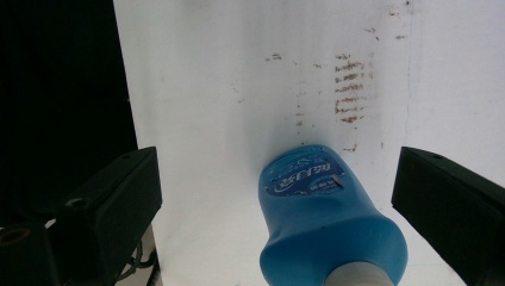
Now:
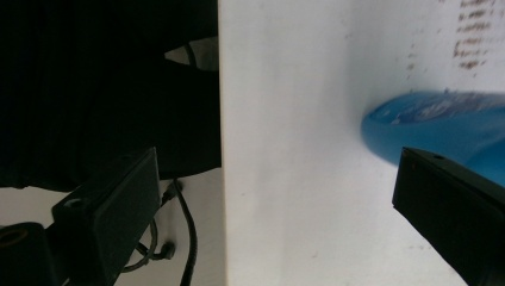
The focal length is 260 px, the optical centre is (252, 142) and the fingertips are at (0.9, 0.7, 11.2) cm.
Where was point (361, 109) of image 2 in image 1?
[260, 161]
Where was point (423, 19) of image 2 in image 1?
[304, 83]
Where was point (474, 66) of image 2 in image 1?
[354, 120]
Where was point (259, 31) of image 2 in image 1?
[163, 101]
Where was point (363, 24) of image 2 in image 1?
[253, 90]
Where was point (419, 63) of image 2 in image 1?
[307, 120]
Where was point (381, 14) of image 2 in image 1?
[268, 81]
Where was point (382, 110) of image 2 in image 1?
[271, 167]
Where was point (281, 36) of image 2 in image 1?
[183, 104]
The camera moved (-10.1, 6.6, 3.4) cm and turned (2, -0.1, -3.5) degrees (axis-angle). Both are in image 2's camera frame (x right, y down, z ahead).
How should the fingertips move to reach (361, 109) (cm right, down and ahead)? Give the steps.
Match in image 1: (260, 161)
Lens distortion: small
With the camera's turn undone = (260, 161) rotated by (-2, 0.1, 3.5) degrees = (259, 171)
Disparity in x = 259 - 361 = -102 px
Pixels from centre = 259 - 252 = 7 px
Depth = (focal length * move right - pixels from centre * move ahead) / disparity = (260 * (-10.1) - 7 * 3.4) / (-102) = (-2626 - 23.8) / (-102) = -2649.8 / (-102) = 26.0 cm
Right of the camera = (x - centre x) * depth / focal length = (361 - 252) * 26.0 / 260 = 10.9 cm
Down from the camera = (y - centre y) * depth / focal length = (109 - 142) * 26.0 / 260 = -3.3 cm
From the fingertips = (right, down, depth) - fingertips = (10.9, -3.3, 26.0) - (0.9, 0.7, 11.2) = (10.0, -4.0, 14.8) cm
If I closed now, would that point be between the fingertips? no
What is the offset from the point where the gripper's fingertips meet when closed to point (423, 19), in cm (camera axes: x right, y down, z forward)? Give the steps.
Match in image 1: (304, 83)
Lens distortion: small
With the camera's turn undone = (304, 83) rotated by (-2, 0.1, 3.5) degrees = (307, 96)
Disparity in x = 307 - 423 = -116 px
Pixels from centre = 307 - 252 = 55 px
Depth = (focal length * move right - pixels from centre * move ahead) / disparity = (260 * (-10.1) - 55 * 3.4) / (-116) = (-2626 - 187) / (-116) = -2813 / (-116) = 24.2 cm
Right of the camera ≈ 16.1 cm
Down from the camera ≈ -11.6 cm
From the fingertips = (right, down, depth) - fingertips = (16.1, -11.6, 24.2) - (0.9, 0.7, 11.2) = (15.2, -12.3, 13.0) cm
If I closed now, would that point be between the fingertips? no
